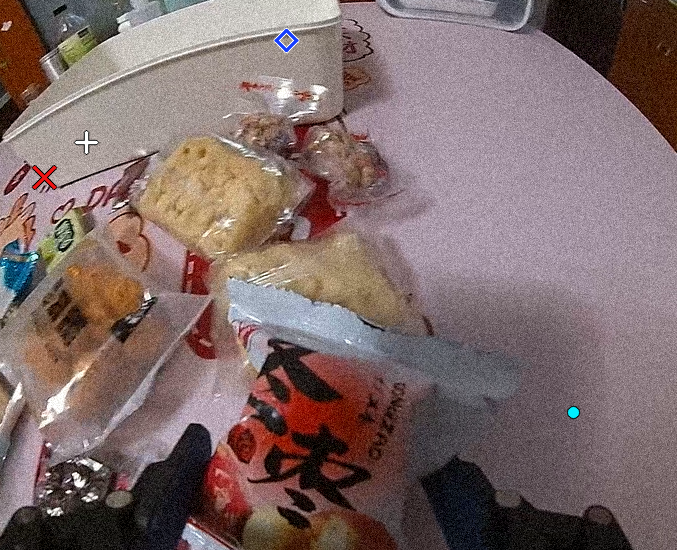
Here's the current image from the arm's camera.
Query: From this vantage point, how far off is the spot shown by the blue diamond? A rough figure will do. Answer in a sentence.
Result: Judging by eye, the spot shown by the blue diamond is 184 mm from the camera.
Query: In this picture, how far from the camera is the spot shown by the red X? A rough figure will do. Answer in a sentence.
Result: The estimated depth of the spot shown by the red X from the camera is 244 mm.
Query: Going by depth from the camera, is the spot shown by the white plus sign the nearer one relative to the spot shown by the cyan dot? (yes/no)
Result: No.
